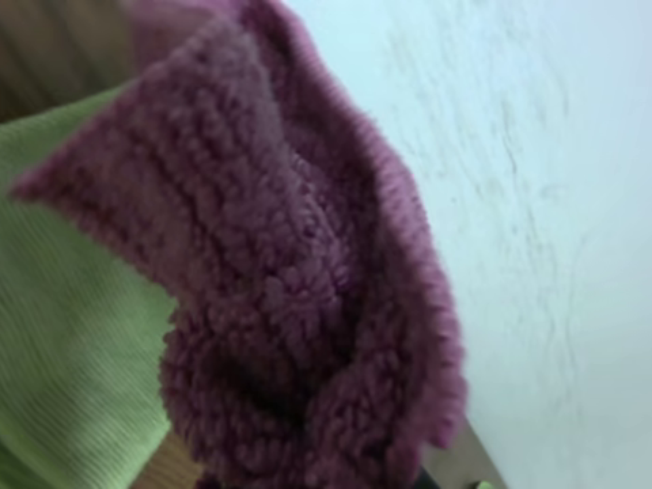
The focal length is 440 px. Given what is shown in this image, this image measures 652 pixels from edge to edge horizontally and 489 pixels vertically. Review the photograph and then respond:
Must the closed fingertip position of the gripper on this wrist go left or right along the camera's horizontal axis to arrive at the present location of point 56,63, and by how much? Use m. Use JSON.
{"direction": "left", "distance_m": 0.119}

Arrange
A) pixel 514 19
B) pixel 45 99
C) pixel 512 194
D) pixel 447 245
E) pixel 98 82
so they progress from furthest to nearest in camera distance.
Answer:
1. pixel 447 245
2. pixel 512 194
3. pixel 514 19
4. pixel 98 82
5. pixel 45 99

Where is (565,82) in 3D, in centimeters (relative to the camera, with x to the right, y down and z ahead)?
(18.3, -12.4, 33.2)

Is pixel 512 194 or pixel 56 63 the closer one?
pixel 56 63

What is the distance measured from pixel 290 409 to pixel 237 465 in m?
0.015

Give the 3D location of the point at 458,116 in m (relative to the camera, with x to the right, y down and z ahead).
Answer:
(0.107, -0.103, 0.354)

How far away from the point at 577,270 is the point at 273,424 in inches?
17.33

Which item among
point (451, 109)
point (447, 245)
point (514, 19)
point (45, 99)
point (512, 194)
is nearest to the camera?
point (45, 99)

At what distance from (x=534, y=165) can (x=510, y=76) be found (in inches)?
3.26

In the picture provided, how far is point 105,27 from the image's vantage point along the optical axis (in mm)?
217

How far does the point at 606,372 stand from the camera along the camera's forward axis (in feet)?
1.722

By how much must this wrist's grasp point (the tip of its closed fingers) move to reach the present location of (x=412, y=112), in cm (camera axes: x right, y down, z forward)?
(7.0, -14.2, 26.4)

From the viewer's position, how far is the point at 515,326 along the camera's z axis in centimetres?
50.8

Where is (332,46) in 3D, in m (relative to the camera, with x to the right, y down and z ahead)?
(0.005, -0.153, 0.340)

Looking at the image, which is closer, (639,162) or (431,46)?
(431,46)

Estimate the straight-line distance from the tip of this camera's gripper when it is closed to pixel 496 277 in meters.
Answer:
0.413

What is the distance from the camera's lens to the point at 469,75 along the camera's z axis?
0.332m

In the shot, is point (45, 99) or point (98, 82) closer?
point (45, 99)

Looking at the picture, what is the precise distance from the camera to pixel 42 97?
18.8 cm

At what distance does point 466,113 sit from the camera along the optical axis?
0.352 m

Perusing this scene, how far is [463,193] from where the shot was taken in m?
0.404

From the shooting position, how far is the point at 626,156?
36.0 centimetres

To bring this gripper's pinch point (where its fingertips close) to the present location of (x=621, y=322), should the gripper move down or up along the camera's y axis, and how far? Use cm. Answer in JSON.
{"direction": "down", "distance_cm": 5.1}

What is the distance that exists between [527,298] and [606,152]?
178 millimetres

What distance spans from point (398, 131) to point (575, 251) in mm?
216

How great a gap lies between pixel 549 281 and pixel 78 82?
0.444 m

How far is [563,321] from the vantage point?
48.7 centimetres
